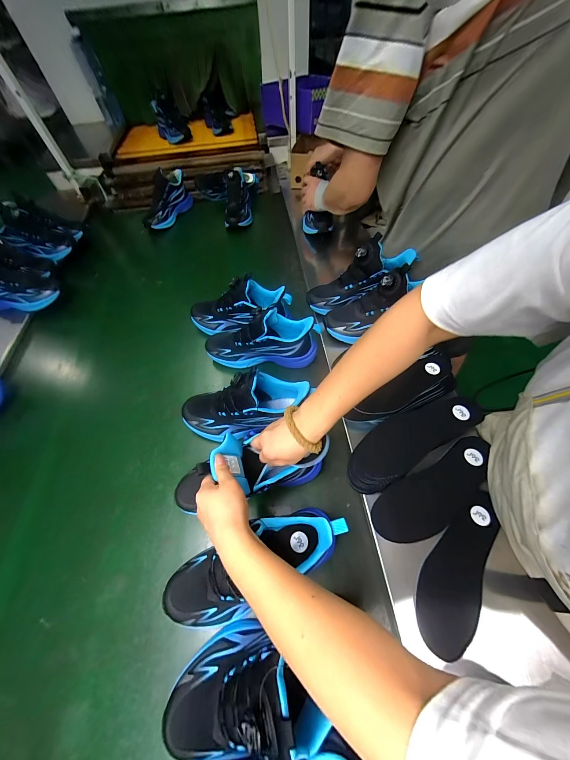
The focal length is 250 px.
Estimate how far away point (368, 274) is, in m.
0.549
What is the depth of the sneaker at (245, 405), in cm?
46.9
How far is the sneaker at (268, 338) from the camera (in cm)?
56.6
